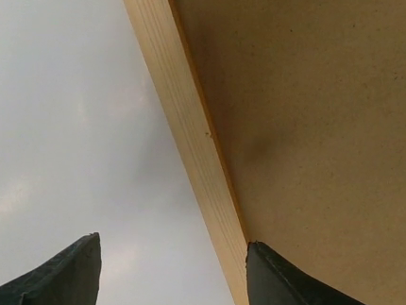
Operator: Do you know how far the fingertips are from the brown backing board at (389, 142)? No need to be exact. Tell me briefly.
Robot: The brown backing board at (389, 142) is 110 millimetres away.
